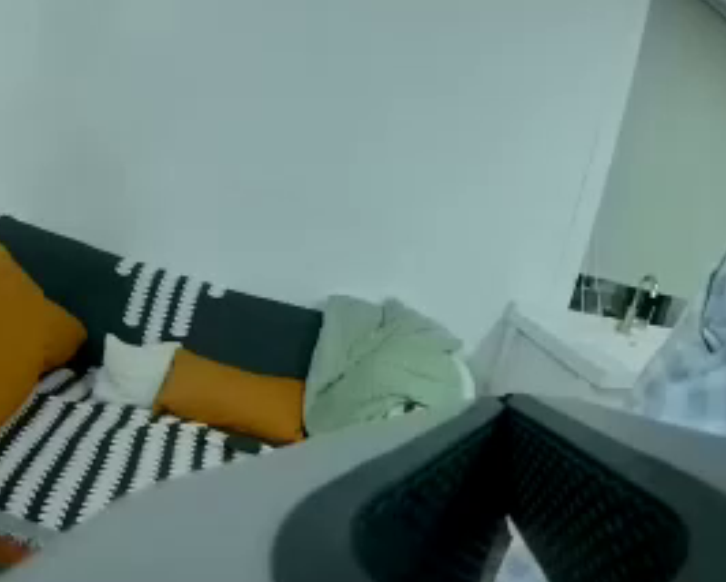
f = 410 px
- From the camera's point of view, which is nearer: the point at (334, 419) or the point at (716, 36)?
- That would be the point at (334, 419).
- Can you tell how far the point at (604, 77) is from the camera, in centimeters?
- The point at (604, 77) sits about 117.4 cm away.
- From the camera, how far is the point at (394, 157), in centimeters?
- Somewhere near 118.5 cm.
